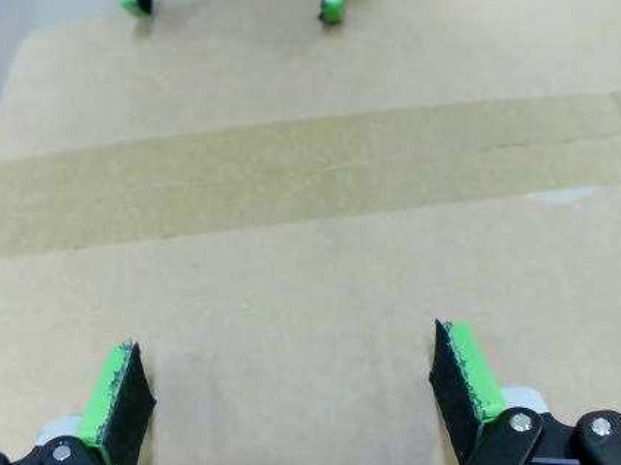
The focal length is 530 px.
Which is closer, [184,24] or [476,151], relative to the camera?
[476,151]

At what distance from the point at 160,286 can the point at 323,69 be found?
11.3 cm

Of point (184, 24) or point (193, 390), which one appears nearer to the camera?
point (193, 390)

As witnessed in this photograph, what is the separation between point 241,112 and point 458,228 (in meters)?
0.095

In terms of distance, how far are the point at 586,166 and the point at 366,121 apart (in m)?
0.088

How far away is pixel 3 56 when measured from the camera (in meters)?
0.398

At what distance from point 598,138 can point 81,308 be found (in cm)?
20.3

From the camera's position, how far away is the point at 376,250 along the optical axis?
0.563ft

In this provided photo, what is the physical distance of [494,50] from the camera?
21.9 cm

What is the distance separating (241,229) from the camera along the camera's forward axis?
177mm

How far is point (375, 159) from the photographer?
7.51 inches

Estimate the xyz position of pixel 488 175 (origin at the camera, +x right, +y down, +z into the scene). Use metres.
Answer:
(0.064, -0.020, 0.185)

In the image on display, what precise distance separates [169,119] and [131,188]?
0.035 meters

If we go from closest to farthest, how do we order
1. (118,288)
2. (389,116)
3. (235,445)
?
(235,445) → (118,288) → (389,116)

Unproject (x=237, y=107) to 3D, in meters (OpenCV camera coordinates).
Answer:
(-0.029, -0.050, 0.207)

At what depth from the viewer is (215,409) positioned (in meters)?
0.147

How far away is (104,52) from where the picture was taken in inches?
9.09

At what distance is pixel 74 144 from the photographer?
0.200m

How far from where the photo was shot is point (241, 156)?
194 millimetres

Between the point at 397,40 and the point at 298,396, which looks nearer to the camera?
the point at 298,396

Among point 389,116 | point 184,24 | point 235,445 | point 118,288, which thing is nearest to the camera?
point 235,445

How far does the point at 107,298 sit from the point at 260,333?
52 millimetres

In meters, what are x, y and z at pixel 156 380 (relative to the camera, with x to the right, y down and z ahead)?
(-0.046, 0.045, 0.151)
